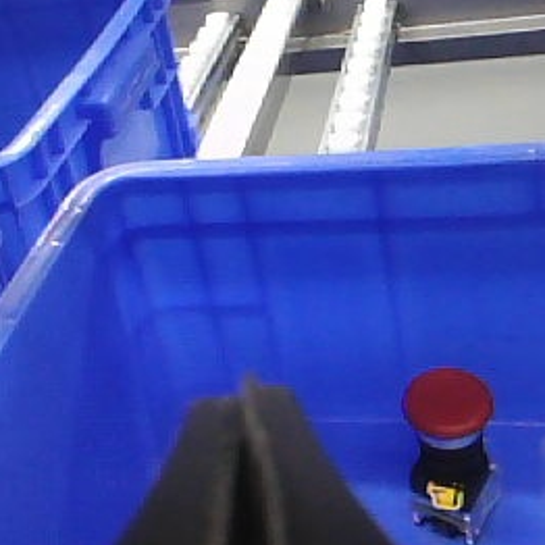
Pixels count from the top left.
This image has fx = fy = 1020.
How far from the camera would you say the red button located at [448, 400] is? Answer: 43.9 cm.
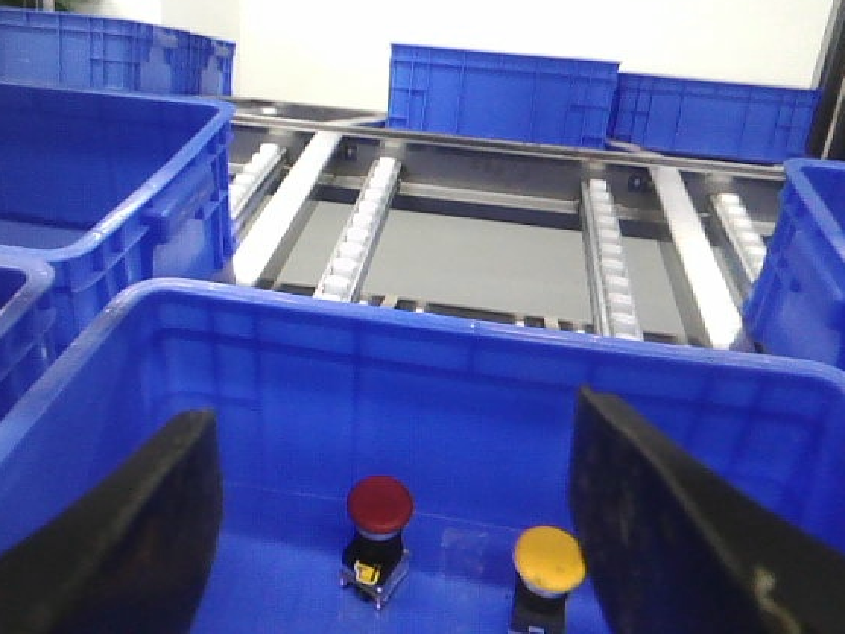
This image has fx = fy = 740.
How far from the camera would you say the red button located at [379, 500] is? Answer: 42.9 cm.
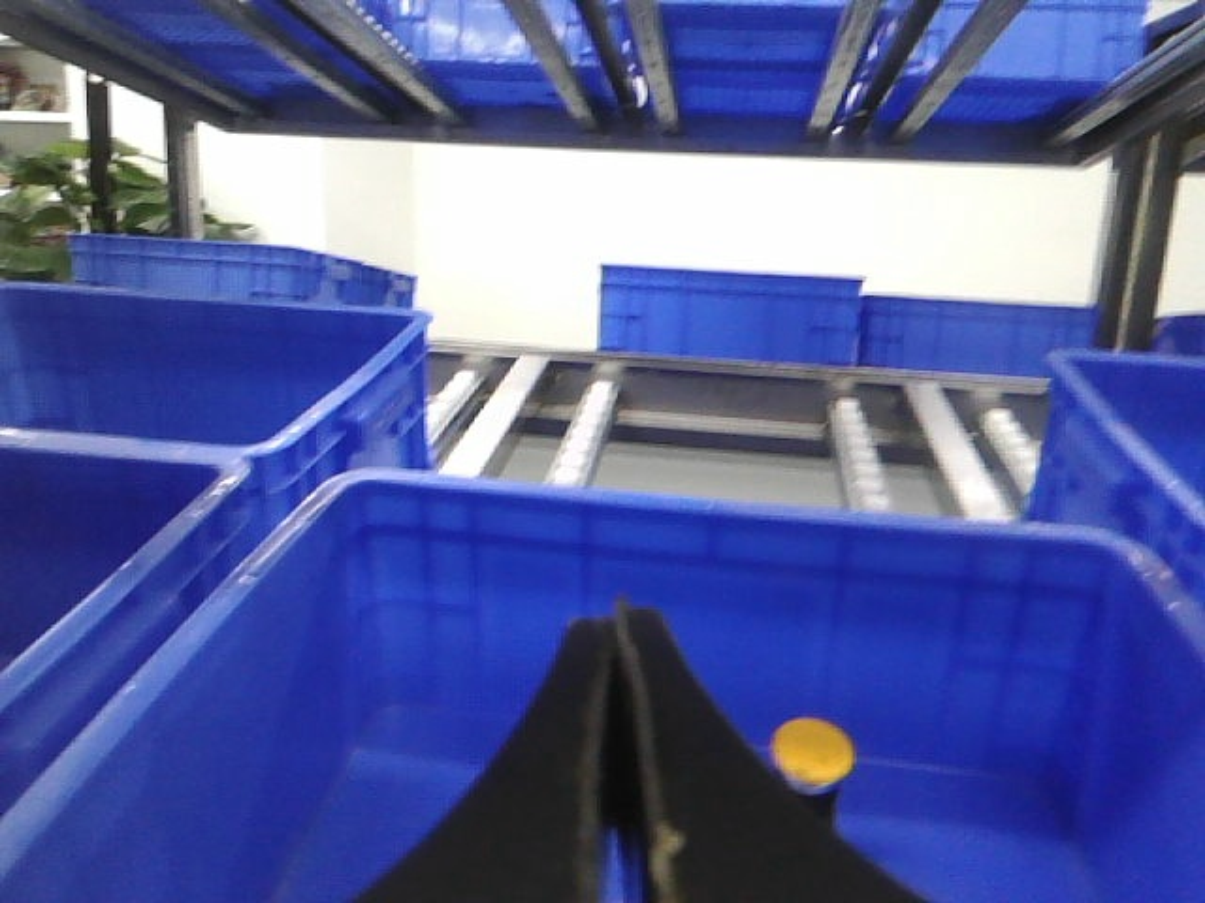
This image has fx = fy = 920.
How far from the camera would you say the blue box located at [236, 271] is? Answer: 153.4 cm.
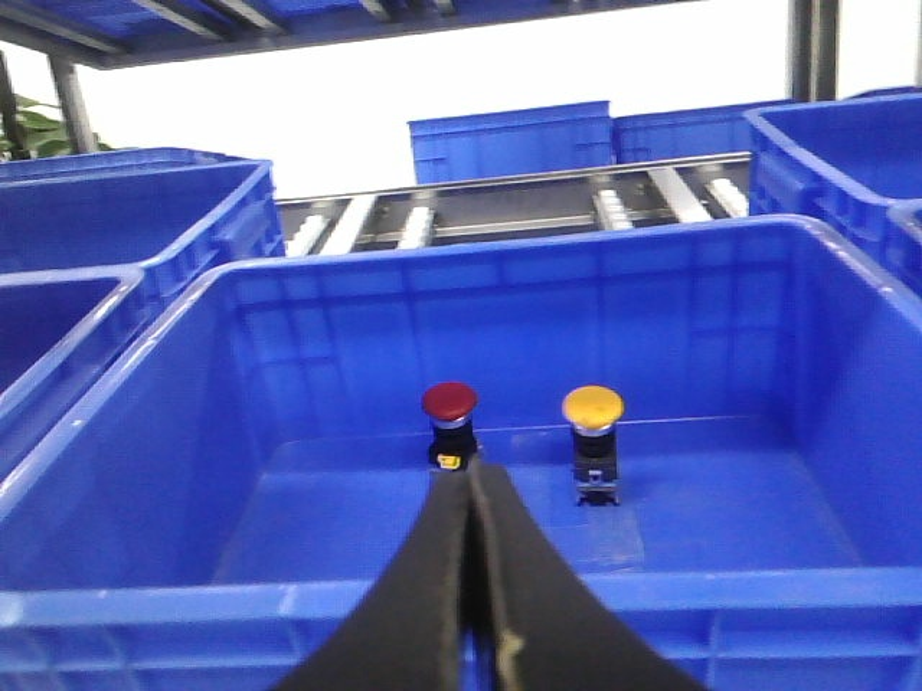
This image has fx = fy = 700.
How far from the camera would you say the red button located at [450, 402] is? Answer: 47.9 cm.
